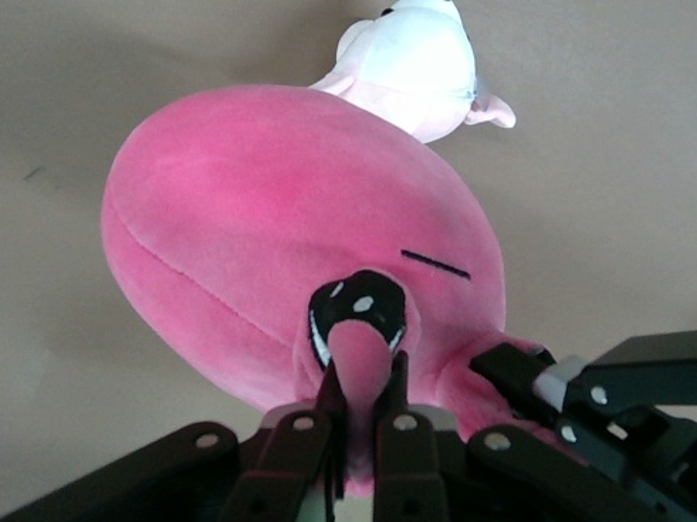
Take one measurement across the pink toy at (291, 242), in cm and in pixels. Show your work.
Real size ≈ 17.0 cm
Edges: (140, 125), (510, 412)
Size in the image = √((510 - 140)² + (412 - 125)²) = 468 px
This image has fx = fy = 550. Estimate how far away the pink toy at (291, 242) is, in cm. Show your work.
Distance = focal length · real size / size in the image = 550 · 17.0 / 468 = 20.0 cm
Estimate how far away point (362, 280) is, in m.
0.159
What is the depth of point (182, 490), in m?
0.101
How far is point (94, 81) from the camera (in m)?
0.463
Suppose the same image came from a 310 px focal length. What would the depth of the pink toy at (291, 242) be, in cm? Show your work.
Distance = focal length · real size / size in the image = 310 · 17.0 / 468 = 11.3 cm
